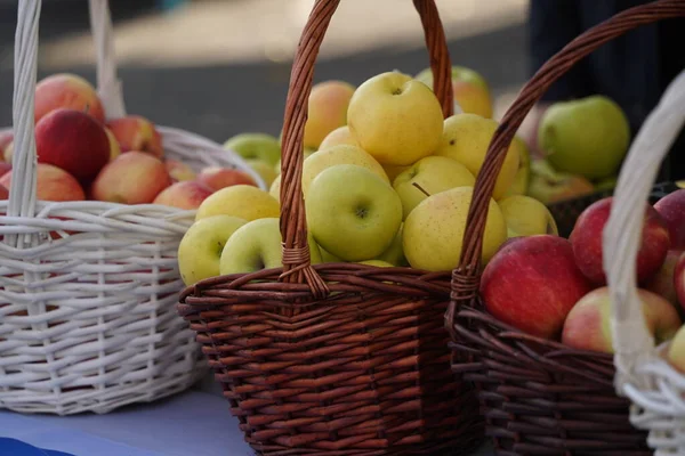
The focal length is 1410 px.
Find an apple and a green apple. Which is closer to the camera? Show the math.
Apple: pixel (598, 320), depth ≈ 90.6 cm
Green apple: pixel (258, 247), depth ≈ 106.7 cm
Comparison: 90.6 < 106.7
Answer: apple
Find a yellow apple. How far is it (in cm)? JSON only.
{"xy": [448, 230], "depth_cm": 105.4}
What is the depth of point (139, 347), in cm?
121.2
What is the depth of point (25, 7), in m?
1.145
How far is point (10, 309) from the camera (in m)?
1.179
